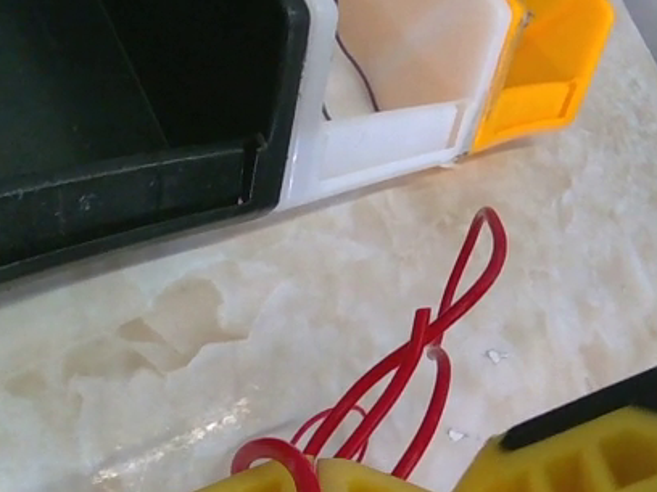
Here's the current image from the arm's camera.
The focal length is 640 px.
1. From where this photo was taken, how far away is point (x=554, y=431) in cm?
Roughly 12.5 centimetres.
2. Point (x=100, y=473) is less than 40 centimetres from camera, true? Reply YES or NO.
YES.
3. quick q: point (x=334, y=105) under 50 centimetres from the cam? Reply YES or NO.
YES.
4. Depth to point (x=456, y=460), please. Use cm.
26.1 centimetres or so.
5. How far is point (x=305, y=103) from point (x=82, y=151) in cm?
That's roughly 7.6 centimetres.
